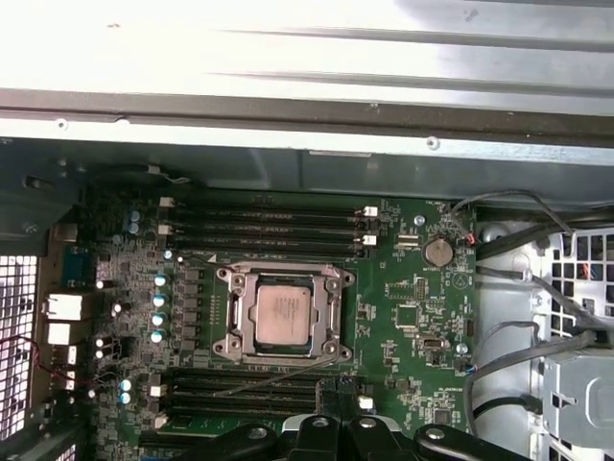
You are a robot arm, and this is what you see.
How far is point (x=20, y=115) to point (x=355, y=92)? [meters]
Approximately 0.241 m.
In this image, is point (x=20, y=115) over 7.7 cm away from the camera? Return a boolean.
True
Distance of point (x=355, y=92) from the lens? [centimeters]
Approximately 31.6 cm.
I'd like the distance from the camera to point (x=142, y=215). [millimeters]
Approximately 287 mm.
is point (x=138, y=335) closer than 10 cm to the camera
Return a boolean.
False
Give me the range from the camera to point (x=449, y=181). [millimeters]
Approximately 236 mm.
